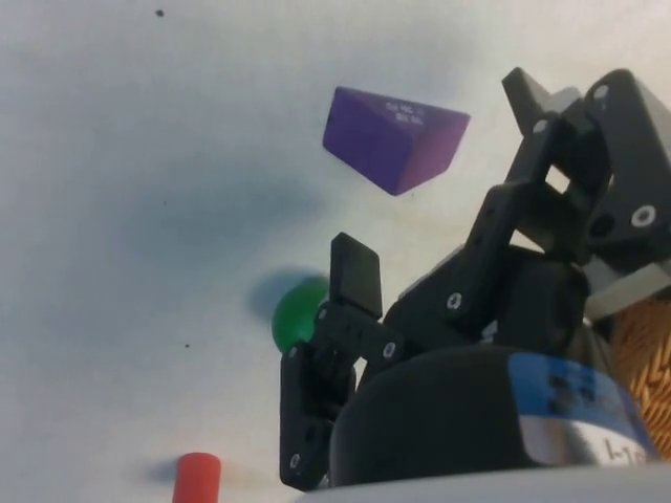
A box must be placed so both the block at (399, 141) and the green ball are to its right in the image. Which one should it sit just beside, the block at (399, 141) or the green ball?
Options: the green ball | the block
the green ball
If the red cylinder at (199, 468) and the block at (399, 141) swapped places, which one would move leftward in the picture, the block at (399, 141) or the red cylinder at (199, 468)?
Options: the red cylinder | the block
the block
